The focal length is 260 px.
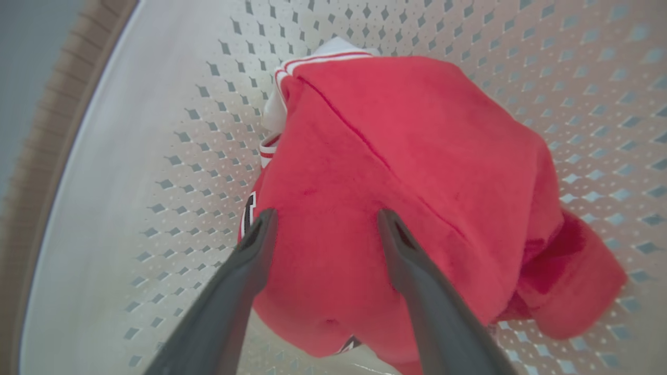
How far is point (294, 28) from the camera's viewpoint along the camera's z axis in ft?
0.52

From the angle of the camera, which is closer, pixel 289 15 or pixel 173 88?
pixel 173 88

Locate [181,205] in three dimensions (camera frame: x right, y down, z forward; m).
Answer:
(-0.084, 0.013, 0.141)

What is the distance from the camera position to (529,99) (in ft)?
0.50

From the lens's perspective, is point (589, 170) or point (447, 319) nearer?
point (447, 319)

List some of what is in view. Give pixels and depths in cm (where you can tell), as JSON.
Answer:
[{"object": "basket", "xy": [157, 157], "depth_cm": 11.8}, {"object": "clothing", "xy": [396, 172]}]

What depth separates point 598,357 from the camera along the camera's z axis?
0.10 metres

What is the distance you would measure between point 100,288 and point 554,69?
0.25m

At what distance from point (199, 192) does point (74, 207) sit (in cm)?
6.3

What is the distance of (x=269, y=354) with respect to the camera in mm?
189

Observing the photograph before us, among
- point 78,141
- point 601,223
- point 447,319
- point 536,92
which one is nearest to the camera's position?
point 447,319

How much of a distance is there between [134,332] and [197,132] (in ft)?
0.35

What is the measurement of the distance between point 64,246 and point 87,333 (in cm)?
4.2

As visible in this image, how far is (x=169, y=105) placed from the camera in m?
0.12

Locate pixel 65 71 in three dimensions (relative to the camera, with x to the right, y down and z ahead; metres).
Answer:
(-0.086, -0.036, 0.077)

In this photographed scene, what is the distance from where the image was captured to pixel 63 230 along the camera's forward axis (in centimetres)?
8.9

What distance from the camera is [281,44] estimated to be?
0.534ft

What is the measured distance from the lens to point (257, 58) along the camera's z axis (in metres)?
0.15
